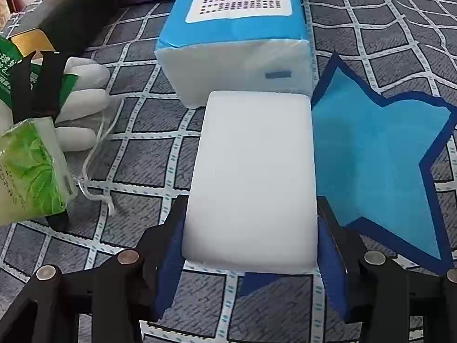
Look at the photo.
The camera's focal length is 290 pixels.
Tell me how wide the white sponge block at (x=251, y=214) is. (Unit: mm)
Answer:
48 mm
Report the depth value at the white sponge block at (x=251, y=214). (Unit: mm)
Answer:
100 mm
